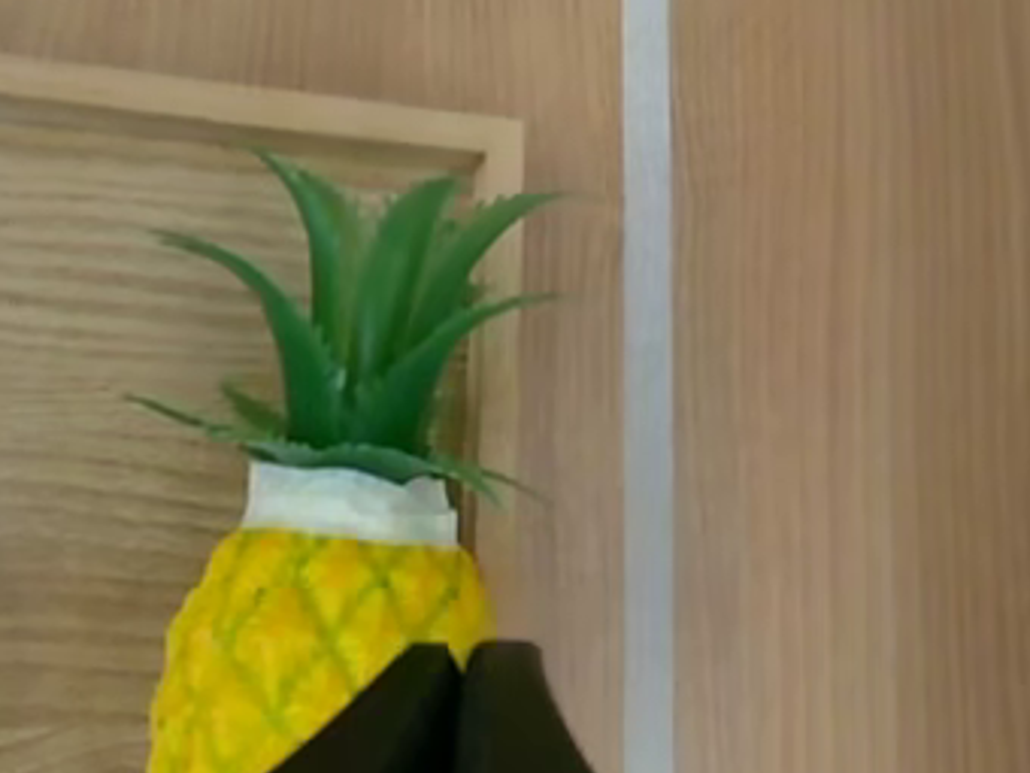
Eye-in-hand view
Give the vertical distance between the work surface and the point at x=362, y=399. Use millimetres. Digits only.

57

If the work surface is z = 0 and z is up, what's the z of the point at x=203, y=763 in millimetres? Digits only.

60

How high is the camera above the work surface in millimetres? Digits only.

251

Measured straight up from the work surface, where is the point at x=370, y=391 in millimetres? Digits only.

57

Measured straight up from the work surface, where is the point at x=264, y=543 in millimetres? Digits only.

56

